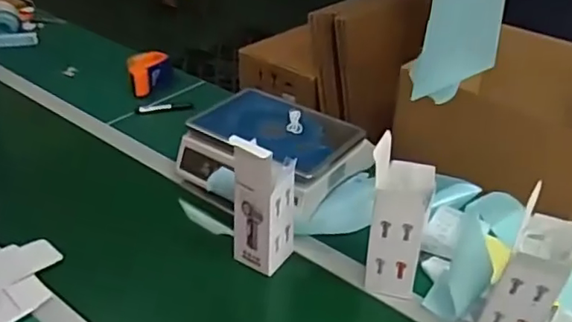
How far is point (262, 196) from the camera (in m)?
0.838
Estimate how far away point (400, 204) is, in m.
0.791
